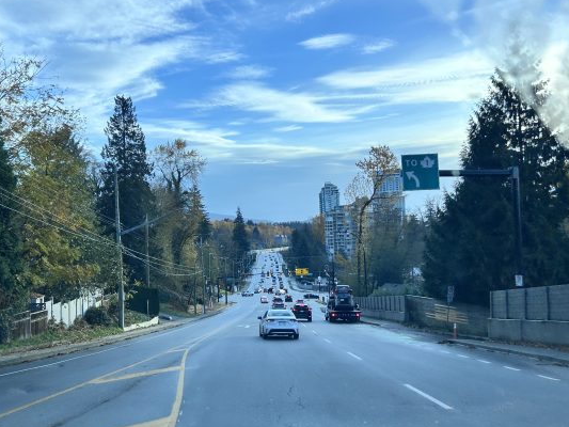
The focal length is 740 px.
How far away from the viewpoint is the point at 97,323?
165 ft

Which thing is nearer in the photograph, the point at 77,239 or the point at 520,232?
the point at 520,232

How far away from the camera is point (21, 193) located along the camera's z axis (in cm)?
4037

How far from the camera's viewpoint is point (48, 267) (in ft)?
141

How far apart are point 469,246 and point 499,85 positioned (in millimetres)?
10554

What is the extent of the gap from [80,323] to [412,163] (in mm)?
28795

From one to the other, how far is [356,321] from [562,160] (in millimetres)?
21653

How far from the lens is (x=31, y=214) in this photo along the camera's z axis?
4040 cm

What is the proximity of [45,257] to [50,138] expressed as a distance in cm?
698

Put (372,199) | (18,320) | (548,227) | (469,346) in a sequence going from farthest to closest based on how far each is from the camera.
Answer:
(372,199) → (548,227) → (18,320) → (469,346)

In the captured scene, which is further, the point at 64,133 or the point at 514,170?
the point at 64,133

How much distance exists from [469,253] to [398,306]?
32.6 ft

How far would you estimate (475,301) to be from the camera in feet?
169

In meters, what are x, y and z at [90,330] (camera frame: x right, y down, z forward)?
(-11.89, 7.15, 45.01)

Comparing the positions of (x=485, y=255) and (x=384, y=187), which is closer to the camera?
(x=485, y=255)

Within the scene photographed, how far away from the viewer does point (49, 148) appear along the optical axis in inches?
1700

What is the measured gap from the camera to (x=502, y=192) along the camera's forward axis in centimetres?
4627

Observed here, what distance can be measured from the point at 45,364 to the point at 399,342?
1419 centimetres

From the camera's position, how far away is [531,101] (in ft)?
143

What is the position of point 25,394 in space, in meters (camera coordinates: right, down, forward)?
(-5.18, 3.61, 14.65)

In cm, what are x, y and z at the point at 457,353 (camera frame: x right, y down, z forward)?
(562, 456, 2412)

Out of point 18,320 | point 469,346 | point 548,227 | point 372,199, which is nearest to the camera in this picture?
point 469,346

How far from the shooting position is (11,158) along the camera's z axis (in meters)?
39.7
